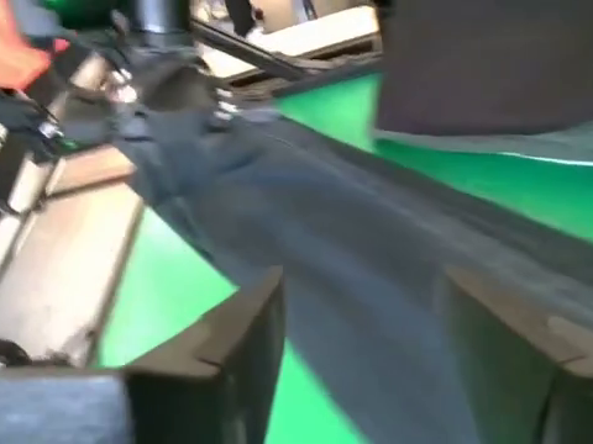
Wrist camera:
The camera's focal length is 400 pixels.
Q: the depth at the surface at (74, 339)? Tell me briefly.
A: Roughly 440 millimeters from the viewpoint.
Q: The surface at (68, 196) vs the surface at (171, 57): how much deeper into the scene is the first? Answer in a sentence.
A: The surface at (68, 196) is 1857 millimeters farther back.
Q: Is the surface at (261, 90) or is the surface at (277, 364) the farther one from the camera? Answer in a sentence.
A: The surface at (261, 90) is further away.
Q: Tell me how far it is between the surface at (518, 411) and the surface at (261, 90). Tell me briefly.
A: Approximately 584 millimeters.
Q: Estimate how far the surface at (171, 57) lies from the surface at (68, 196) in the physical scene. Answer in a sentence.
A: I get 2157 millimeters.
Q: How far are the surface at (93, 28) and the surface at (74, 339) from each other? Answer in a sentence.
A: They're about 315 millimeters apart.
